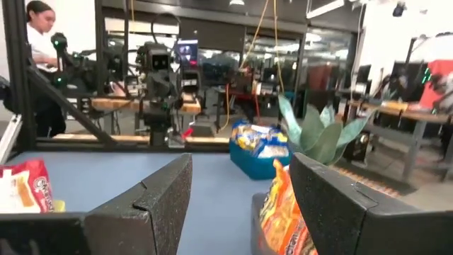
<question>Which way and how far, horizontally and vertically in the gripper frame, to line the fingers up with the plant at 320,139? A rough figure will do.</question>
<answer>right 6 inches, down 4 inches</answer>
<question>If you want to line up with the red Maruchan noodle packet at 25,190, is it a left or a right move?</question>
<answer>left</answer>
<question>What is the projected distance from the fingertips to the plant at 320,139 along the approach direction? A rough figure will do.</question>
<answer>11 inches</answer>
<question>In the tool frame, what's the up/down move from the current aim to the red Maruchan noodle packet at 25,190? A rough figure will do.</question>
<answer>down 5 inches</answer>
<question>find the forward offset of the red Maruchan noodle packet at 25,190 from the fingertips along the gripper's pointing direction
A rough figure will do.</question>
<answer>5 inches</answer>
